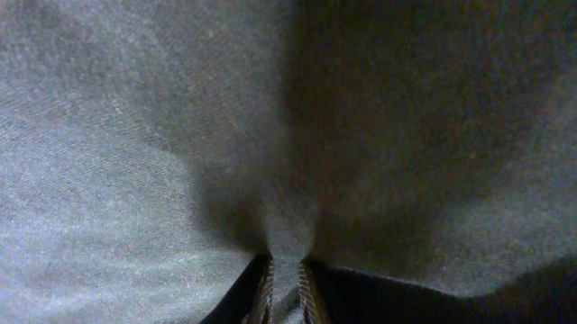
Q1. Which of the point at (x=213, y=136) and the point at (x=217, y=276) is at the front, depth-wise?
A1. the point at (x=213, y=136)

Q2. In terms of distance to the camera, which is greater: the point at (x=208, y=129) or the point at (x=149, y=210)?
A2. the point at (x=149, y=210)

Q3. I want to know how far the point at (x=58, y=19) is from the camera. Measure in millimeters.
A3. approx. 65 millimeters

